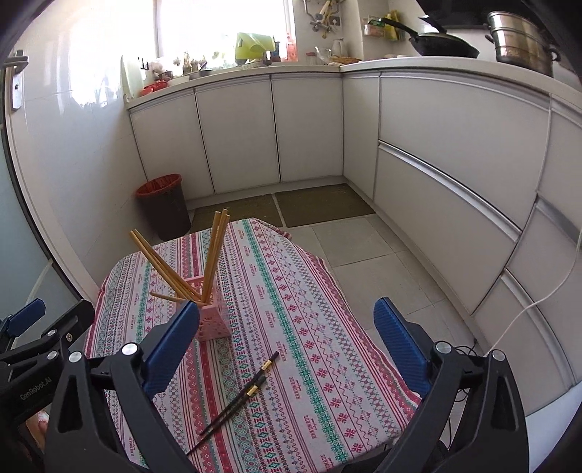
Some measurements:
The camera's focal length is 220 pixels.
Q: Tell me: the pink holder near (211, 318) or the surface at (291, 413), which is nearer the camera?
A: The surface at (291, 413)
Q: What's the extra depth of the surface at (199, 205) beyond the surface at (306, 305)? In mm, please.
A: About 894 millimeters
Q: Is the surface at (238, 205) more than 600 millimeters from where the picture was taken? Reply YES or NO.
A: YES
